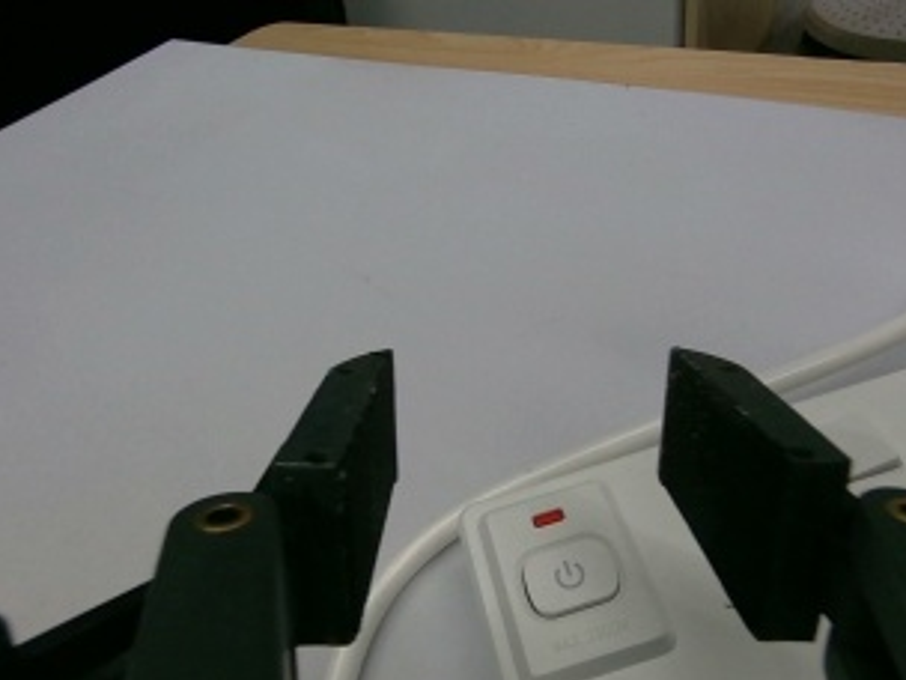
Give an estimate of the overall length of the power button. In m, please. A rough figure will do.
Answer: 0.02 m
What's the range from the camera to the power button? In m, please. A rough figure will do.
Answer: 0.13 m
